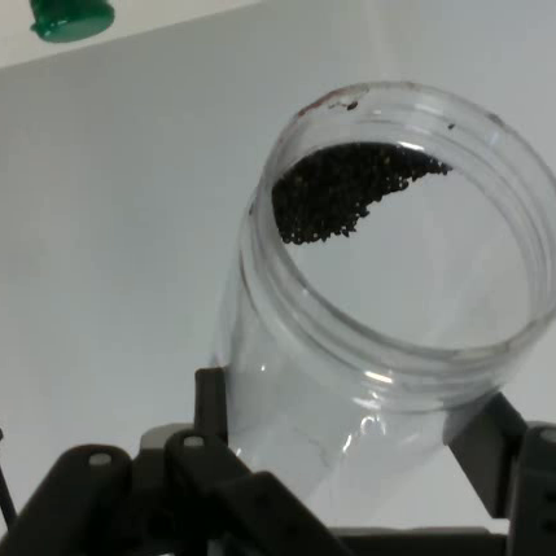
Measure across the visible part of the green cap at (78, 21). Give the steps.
Physical span ≈ 3.5 cm
Endpoints: (35, 21), (113, 21)
Span in pixels = 113 − 35 = 78 px
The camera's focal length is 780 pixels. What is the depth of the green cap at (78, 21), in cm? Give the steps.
Distance from the camera = focal length × physical span / span in pixels = 780 × 3.5 / 78 = 35.0 cm
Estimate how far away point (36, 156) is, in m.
1.030
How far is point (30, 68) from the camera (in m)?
1.010
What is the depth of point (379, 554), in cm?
11.3
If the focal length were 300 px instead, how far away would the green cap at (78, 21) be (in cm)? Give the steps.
Distance from the camera = focal length × physical span / span in pixels = 300 × 3.5 / 78 = 13.5 cm
